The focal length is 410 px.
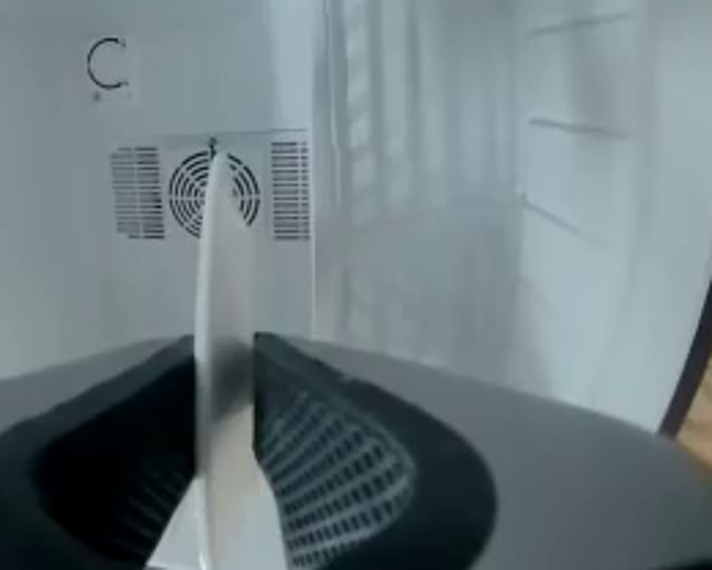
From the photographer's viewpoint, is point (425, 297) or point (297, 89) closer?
point (297, 89)

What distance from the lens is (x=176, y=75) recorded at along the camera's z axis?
0.921 feet

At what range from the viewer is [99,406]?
6.8 cm

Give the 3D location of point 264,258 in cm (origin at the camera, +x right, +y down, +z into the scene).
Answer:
(-8.0, -2.1, 36.6)

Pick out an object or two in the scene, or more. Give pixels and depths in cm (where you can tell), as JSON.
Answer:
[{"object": "fan vent", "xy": [176, 190], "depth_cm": 32.6}, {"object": "plate", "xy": [220, 239]}]

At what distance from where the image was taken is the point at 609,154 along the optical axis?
26.5cm

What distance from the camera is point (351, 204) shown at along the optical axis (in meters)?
0.357

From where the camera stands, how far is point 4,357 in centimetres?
23.6

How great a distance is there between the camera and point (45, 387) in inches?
2.68

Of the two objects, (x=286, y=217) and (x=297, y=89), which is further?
(x=286, y=217)

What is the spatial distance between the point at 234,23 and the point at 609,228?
0.314 meters

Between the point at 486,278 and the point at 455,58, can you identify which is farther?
the point at 486,278

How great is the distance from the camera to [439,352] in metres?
0.435

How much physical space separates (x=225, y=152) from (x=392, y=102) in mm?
145

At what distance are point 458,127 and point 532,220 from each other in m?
0.098

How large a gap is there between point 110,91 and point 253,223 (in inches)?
6.75

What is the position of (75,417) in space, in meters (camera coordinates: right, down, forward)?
(-0.045, 0.026, 0.063)

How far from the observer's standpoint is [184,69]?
0.280 metres
